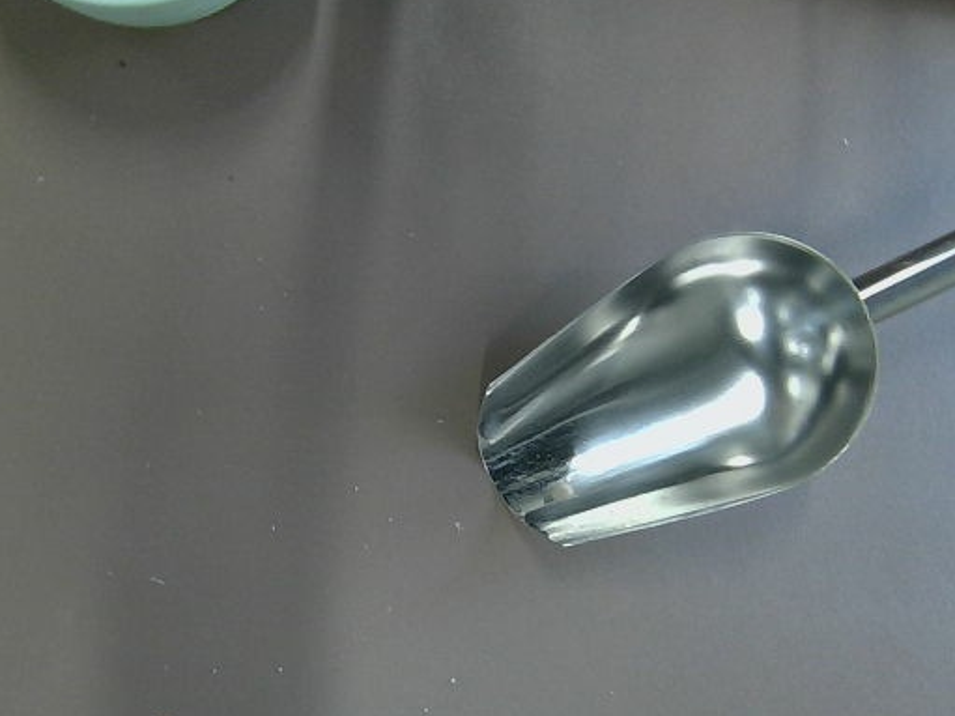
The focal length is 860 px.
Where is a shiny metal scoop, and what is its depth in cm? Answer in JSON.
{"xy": [714, 380], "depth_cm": 33.0}
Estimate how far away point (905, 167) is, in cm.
35.8
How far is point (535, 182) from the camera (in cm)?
35.7
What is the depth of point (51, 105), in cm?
35.6
